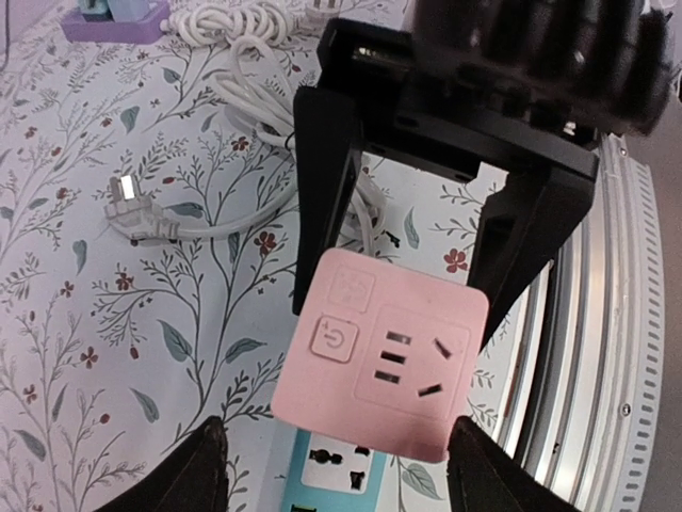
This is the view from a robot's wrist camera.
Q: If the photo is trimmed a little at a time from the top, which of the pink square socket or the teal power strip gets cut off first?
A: The pink square socket.
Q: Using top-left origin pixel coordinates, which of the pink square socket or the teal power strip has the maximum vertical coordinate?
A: The teal power strip.
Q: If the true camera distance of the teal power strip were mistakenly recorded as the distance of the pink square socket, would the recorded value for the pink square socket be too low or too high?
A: Too high.
